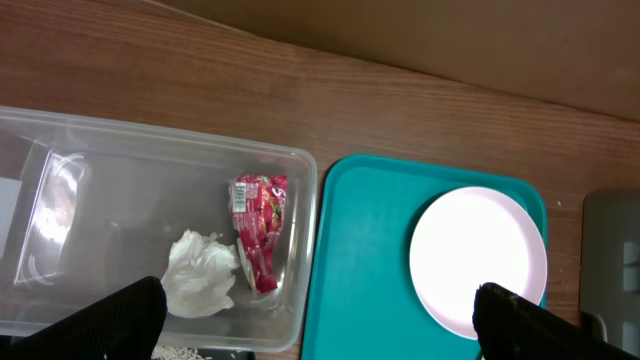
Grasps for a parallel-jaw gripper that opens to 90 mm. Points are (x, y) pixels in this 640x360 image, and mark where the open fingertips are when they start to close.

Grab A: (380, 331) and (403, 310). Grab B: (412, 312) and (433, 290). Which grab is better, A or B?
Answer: B

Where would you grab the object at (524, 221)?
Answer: [[402, 286], [425, 274]]

